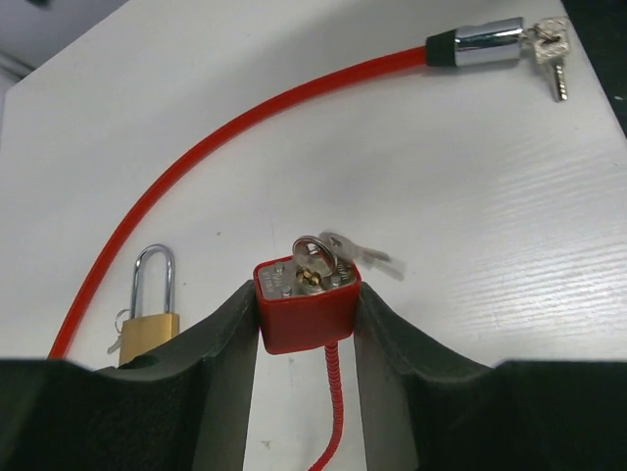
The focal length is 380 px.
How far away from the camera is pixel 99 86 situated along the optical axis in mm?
482

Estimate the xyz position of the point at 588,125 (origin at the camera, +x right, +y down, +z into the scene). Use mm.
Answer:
(164, -69, 226)

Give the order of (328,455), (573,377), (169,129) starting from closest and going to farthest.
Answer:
1. (573,377)
2. (328,455)
3. (169,129)

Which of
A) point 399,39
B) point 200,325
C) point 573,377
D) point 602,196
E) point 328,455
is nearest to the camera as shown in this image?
point 573,377

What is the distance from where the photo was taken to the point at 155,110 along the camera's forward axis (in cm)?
41.8

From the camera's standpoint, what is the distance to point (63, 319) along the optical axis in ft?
1.34

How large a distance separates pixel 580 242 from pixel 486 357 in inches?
3.34

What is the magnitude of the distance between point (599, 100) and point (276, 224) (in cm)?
23.0

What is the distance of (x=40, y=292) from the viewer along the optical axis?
43.9 cm

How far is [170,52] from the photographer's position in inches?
16.86

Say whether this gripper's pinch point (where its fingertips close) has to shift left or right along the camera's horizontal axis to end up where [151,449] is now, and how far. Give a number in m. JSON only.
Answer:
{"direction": "left", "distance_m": 0.019}

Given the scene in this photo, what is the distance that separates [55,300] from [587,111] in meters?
0.52

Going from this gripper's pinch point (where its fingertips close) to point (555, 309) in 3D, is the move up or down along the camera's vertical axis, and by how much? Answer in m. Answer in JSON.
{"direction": "down", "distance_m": 0.020}

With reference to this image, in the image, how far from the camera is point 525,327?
8.57 inches

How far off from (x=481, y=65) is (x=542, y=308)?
0.17 m

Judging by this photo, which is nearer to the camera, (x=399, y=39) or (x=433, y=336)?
(x=433, y=336)

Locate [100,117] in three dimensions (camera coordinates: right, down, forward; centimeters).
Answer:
(-26.6, -15.2, 46.5)

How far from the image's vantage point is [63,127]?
1.639 ft

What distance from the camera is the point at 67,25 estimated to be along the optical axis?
56.4 centimetres

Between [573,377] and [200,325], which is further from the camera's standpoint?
[200,325]

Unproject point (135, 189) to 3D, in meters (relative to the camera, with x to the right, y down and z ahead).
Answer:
(-0.192, -0.054, 0.402)

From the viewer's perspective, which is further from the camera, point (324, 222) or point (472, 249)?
point (324, 222)

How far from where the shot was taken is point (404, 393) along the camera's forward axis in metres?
0.06

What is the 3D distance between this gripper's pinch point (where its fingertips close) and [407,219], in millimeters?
136

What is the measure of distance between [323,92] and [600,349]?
10.26 inches

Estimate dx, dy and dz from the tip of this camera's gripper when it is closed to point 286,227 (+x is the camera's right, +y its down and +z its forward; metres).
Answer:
(-0.020, -0.030, 0.157)

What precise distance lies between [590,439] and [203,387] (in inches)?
2.17
